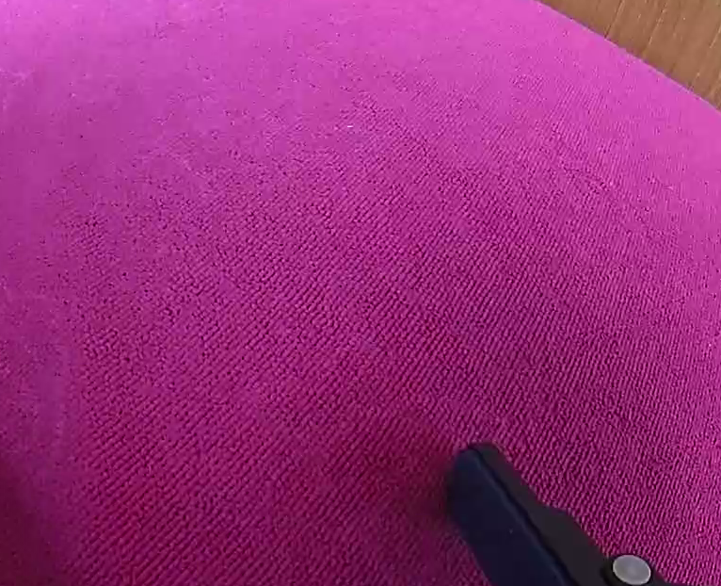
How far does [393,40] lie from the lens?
21.9 centimetres

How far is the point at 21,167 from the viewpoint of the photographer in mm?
144

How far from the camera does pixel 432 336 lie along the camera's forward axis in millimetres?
141

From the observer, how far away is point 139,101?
16.9 cm

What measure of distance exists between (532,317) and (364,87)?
0.325 feet

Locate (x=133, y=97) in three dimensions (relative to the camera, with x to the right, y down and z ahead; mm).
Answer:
(-72, -64, 170)

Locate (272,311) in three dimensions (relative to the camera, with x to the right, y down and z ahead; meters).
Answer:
(-0.021, 0.004, 0.135)

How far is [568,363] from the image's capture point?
0.146m

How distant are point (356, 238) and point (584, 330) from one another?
0.069 meters

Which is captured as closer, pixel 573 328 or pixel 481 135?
pixel 573 328

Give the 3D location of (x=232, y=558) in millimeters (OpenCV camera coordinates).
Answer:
(-22, 51, 102)

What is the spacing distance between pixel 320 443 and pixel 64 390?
56 mm

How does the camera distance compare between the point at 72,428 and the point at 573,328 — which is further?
the point at 573,328

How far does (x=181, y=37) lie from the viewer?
19.5 cm

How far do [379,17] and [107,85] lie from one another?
12.0 centimetres

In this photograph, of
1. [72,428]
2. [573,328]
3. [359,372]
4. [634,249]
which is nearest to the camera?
[72,428]

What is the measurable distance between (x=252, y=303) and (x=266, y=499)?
4.7cm

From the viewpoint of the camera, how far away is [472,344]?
0.143 meters

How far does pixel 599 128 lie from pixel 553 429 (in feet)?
0.441

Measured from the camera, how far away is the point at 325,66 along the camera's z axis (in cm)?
19.9

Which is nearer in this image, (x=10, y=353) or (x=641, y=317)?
(x=10, y=353)

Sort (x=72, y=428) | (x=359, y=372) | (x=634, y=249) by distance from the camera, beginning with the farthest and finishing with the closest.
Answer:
(x=634, y=249) > (x=359, y=372) > (x=72, y=428)

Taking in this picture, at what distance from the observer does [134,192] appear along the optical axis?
14.7 centimetres
